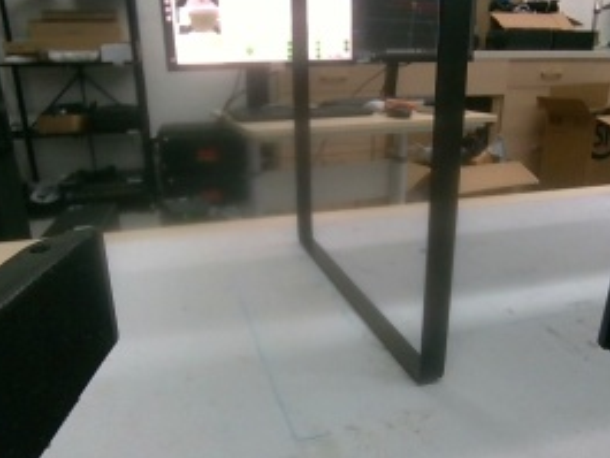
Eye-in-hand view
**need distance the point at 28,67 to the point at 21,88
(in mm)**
about 125 mm

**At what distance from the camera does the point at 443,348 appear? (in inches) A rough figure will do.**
about 9 in

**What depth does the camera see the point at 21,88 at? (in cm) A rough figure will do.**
about 283 cm

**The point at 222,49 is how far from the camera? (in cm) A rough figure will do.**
about 153 cm

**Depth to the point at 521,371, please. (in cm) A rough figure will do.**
about 23 cm

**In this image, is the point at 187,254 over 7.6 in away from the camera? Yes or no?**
yes

